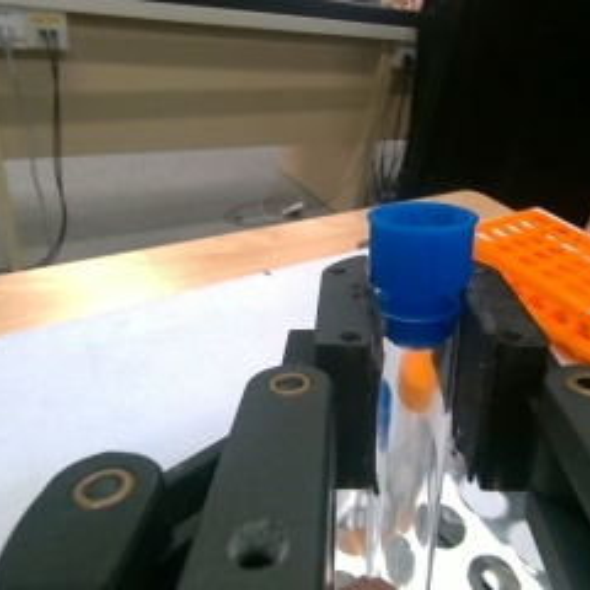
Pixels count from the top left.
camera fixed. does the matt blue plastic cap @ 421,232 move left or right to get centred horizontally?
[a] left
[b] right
a
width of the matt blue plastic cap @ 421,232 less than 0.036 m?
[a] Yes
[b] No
a
